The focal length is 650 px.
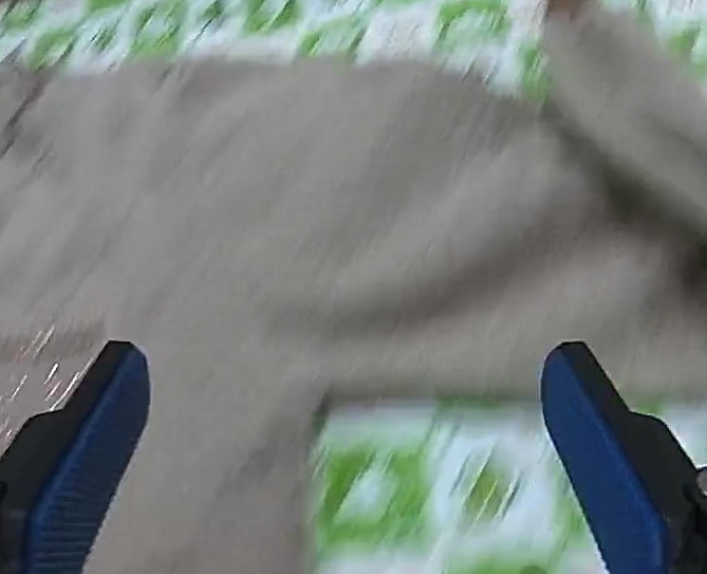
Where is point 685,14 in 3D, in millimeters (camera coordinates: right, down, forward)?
(176, -136, 289)

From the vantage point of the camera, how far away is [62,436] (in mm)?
84

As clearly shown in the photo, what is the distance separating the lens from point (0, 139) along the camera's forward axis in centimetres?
39.5

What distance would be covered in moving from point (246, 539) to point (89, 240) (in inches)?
7.19

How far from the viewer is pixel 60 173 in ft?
1.200

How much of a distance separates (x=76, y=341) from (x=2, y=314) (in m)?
0.057

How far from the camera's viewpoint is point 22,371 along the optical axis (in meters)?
0.300

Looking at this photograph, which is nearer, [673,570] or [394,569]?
[673,570]

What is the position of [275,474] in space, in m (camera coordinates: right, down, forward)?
(-0.031, 0.076, 0.254)

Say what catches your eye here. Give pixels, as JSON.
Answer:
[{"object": "folded sleeve", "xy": [689, 245]}]

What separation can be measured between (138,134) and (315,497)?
233 mm

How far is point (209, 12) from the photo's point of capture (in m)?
0.409

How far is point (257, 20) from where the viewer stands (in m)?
0.391

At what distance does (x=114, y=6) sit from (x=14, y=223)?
0.624ft

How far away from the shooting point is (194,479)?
0.263m

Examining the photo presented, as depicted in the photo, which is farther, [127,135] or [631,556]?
[127,135]

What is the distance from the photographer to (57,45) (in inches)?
16.83
